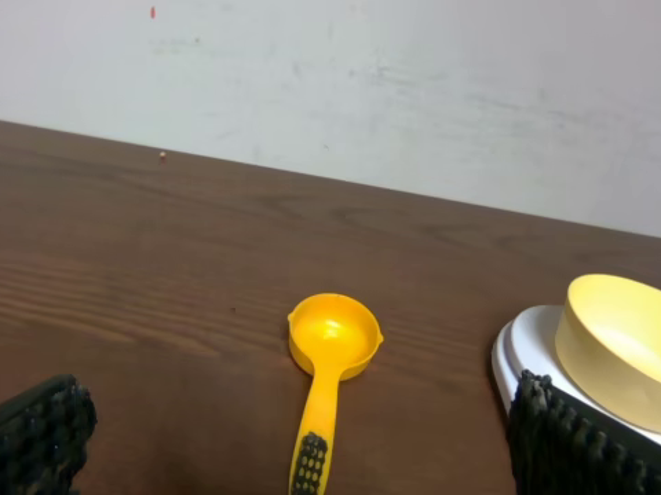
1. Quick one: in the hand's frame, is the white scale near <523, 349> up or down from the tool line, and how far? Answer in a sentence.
The gripper's vertical error to the white scale near <523, 349>, expressed in its own frame, is 13.3 cm down.
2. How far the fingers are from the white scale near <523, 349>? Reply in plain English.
Distance from the fingertips to the white scale near <523, 349>: 27.5 cm.
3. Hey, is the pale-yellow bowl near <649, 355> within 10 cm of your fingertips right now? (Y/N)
N.
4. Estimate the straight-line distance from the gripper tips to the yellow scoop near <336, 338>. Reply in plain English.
Distance from the fingertips to the yellow scoop near <336, 338>: 24.9 cm.
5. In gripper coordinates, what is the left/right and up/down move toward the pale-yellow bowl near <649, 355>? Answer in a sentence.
Shift 25.4 cm to the right and 14.3 cm down.
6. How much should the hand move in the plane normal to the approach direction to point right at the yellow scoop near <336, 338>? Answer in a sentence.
The sideways and vertical offset from the gripper's axis to the yellow scoop near <336, 338> is 2.5 cm to the right and 14.0 cm down.
